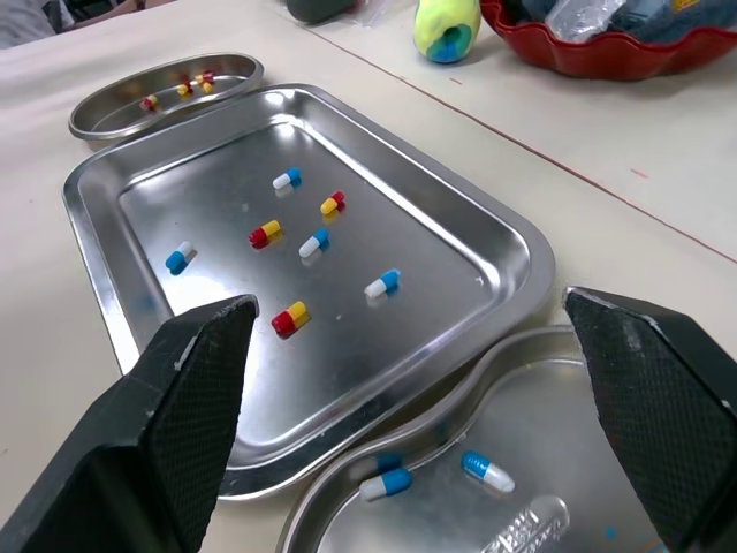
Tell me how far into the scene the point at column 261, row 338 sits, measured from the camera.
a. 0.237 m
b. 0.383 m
a
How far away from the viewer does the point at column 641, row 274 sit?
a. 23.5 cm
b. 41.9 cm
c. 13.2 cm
a
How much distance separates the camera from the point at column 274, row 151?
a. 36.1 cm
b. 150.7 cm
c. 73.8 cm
a
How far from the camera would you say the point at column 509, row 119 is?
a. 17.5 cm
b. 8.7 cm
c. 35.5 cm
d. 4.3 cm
c
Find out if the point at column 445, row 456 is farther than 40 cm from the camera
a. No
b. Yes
a
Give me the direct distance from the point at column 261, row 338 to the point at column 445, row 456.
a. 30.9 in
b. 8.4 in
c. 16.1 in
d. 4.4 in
d
